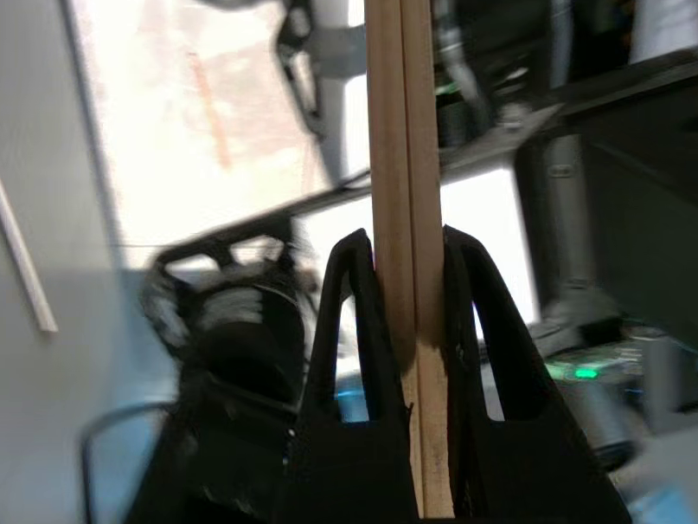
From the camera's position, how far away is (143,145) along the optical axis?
103.0cm

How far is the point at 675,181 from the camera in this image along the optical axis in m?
0.285

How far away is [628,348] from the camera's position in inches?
17.47

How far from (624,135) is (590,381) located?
8.23 inches

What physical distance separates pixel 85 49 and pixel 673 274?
35.49 inches

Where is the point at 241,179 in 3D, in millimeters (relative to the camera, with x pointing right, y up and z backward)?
(-211, 161, -1121)

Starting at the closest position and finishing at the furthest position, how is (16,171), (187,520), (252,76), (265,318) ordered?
(187,520), (265,318), (16,171), (252,76)

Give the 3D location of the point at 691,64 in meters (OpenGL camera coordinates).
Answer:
(0.247, 0.142, -0.398)

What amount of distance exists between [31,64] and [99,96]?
0.278m

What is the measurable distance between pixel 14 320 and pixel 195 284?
0.315 meters

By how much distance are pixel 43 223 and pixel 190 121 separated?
1.265ft

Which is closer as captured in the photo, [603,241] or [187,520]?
[187,520]

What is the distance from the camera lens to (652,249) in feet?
1.043

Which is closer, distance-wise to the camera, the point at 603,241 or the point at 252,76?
the point at 603,241

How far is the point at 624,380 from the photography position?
0.452m

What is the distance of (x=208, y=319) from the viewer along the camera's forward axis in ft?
1.214

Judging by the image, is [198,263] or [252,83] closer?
[198,263]

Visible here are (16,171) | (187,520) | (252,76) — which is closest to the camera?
(187,520)

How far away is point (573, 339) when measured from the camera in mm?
450

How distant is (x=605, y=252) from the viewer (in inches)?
14.90

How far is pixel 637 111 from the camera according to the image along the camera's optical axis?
1.191 ft

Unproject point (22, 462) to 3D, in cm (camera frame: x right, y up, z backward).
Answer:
(-34.7, -21.3, -60.0)

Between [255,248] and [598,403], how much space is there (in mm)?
308
